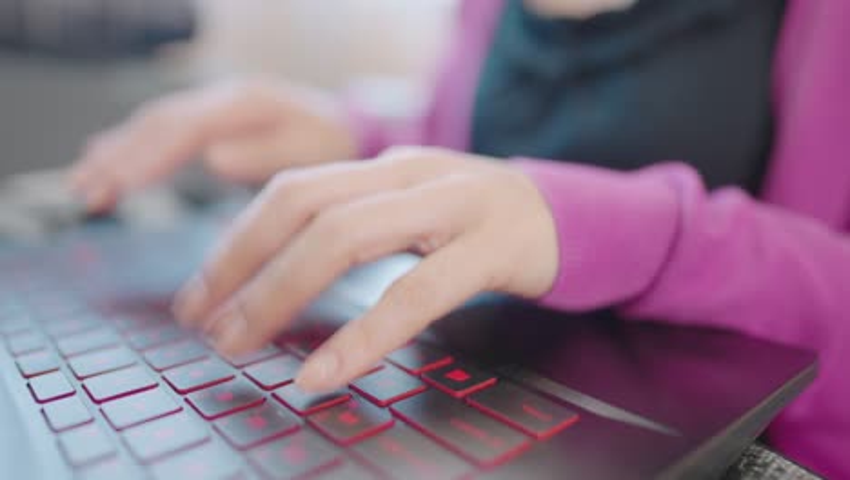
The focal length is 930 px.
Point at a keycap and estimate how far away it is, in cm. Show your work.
Position in the image: (462, 428)
Opposite edges: (398, 402), (520, 451)
Size in pixels = sqrt((520 - 398)**2 + (451 - 402)**2) = 131 px
Real size ~ 4.3 cm
Depth = focal length * real size / size in pixels = 930 * 4.3 / 131 = 30.5 cm
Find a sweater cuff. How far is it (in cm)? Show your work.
Position in the image: (605, 231)
Opposite edges: (587, 166), (623, 302)
Size in pixels = sqrt((623 - 587)**2 + (302 - 166)**2) = 141 px
Real size ~ 6.0 cm
Depth = focal length * real size / size in pixels = 930 * 6.0 / 141 = 39.6 cm
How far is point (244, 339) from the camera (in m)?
0.367
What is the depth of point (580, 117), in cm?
53.3
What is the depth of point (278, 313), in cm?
37.1
